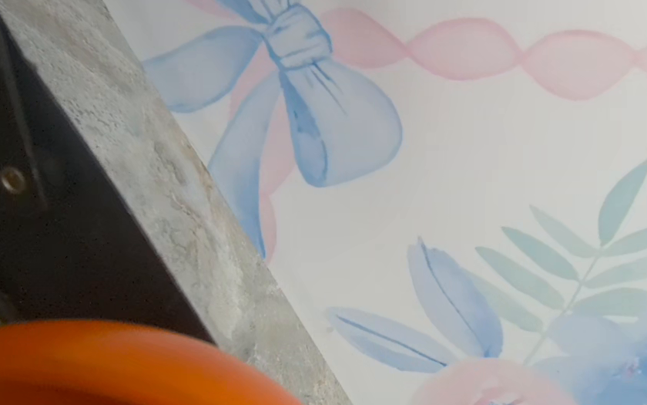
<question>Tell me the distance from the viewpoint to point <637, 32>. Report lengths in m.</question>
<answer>0.24 meters</answer>
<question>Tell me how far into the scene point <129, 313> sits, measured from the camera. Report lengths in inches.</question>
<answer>5 inches</answer>
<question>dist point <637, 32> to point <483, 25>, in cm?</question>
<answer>7 centimeters</answer>
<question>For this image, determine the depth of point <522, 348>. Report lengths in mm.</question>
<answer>303 millimeters</answer>
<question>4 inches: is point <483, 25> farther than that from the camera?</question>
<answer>yep</answer>
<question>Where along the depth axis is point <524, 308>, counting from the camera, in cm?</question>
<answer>29 centimeters</answer>
